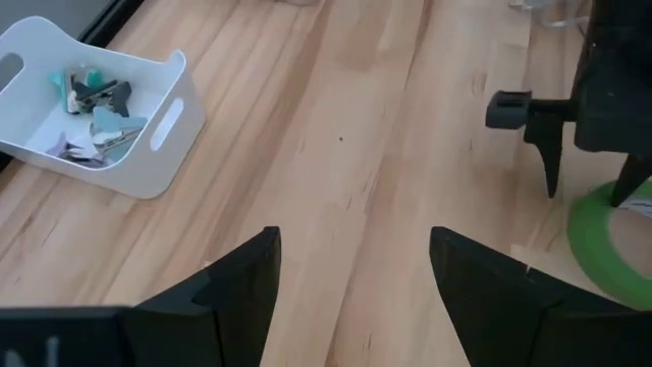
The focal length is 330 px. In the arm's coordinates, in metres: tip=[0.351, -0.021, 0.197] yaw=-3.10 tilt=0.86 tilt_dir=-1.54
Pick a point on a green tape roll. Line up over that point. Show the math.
Green tape roll: pixel (609, 271)
Where the gripper would land: (339, 323)
Offset right in the image ~ 0.233 m
Offset up in the image ~ 0.038 m
Image right, in the arm's axes = (cos(yaw), sin(yaw)) = (cos(-3.10), sin(-3.10)) = (-0.999, -0.042)
Image up, in the arm's axes = (-sin(yaw), cos(yaw)) = (0.042, -0.999)
Move = offset right * image right + offset up * image up = 0.233 * (-0.999, -0.042) + 0.038 * (0.042, -0.999) = (-0.231, -0.048) m
Target = tip + move = (0.351, -0.021) + (-0.231, -0.048) = (0.120, -0.069) m
Length of the move = sqrt((-0.231)**2 + (-0.048)**2) = 0.236 m
Lined up to begin with (within 0.02 m)? 0.236 >= 0.02, so no
